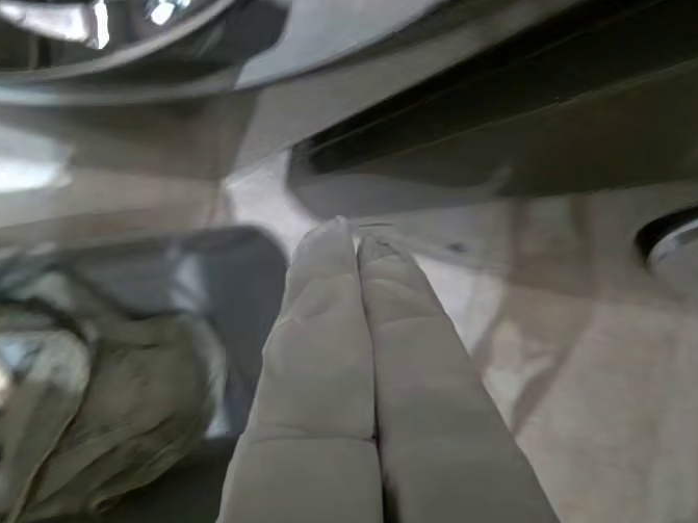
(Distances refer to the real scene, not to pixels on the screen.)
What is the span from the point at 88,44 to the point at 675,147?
247 mm

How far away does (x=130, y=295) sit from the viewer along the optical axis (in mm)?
676

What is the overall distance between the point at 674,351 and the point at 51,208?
83.1cm

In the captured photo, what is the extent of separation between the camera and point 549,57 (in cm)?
32.0

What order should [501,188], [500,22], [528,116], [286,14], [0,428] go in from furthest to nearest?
[0,428] → [501,188] → [528,116] → [500,22] → [286,14]

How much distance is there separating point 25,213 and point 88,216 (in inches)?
2.44

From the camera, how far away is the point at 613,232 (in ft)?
1.459

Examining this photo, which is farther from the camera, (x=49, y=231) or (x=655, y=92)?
(x=49, y=231)

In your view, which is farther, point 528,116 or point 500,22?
point 528,116

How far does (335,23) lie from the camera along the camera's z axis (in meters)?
0.215

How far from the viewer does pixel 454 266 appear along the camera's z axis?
2.746 feet

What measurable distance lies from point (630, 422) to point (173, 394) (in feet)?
2.067

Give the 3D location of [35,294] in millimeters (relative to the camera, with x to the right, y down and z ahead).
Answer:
(-295, 31, 613)

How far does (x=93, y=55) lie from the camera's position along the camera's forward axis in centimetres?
25.2

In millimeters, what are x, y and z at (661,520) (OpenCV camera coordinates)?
(434, 363, 968)

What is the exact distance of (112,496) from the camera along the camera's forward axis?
63.2cm

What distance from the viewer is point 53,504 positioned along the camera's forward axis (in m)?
0.614

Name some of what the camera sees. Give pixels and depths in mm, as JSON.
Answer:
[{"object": "crumpled grey-green clothes", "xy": [32, 419], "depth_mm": 611}]
